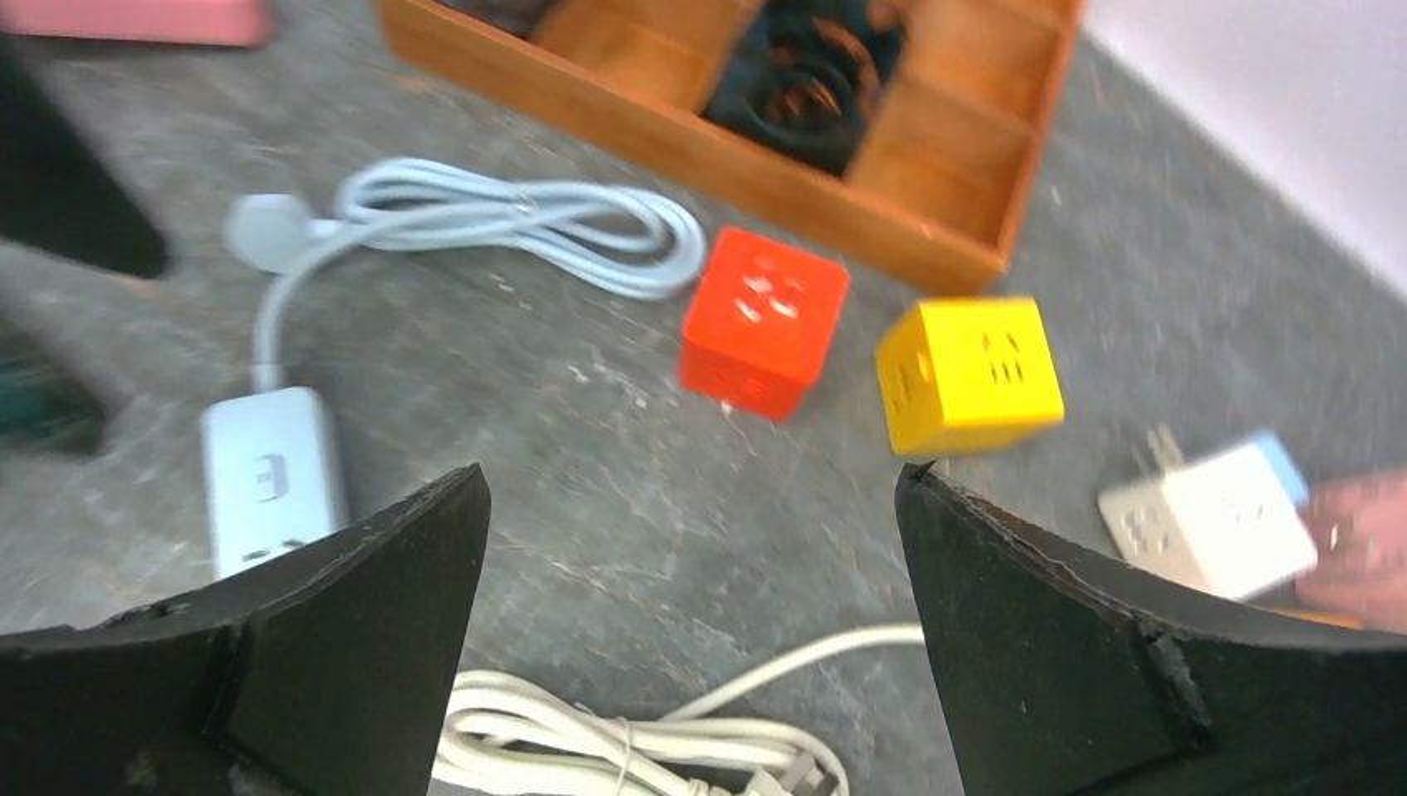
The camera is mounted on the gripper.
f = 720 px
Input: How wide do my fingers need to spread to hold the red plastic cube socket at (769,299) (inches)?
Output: 2.4 in
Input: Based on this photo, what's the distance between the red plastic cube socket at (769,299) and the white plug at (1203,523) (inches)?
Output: 8.5 in
